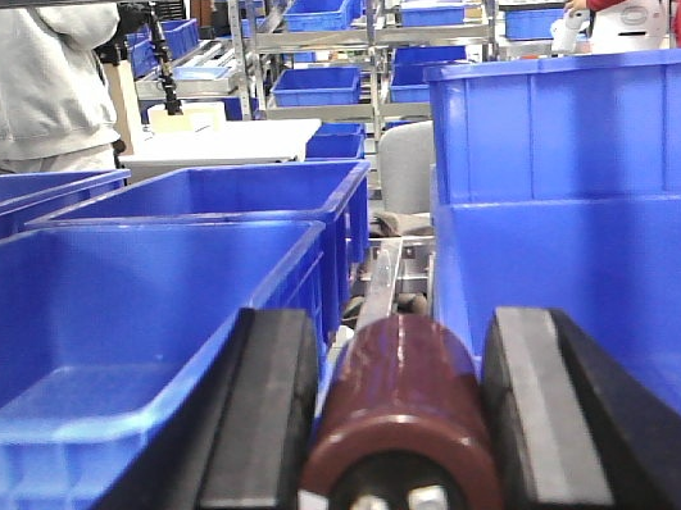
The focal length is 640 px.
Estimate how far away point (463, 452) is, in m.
0.092
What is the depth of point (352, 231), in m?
0.915
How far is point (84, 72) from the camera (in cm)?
161.8
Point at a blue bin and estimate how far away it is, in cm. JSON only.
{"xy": [112, 317], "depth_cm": 68.7}
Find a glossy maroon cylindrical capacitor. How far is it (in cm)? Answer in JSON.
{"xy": [403, 395], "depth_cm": 10.0}
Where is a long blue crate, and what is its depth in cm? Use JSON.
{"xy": [643, 122], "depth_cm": 62.3}
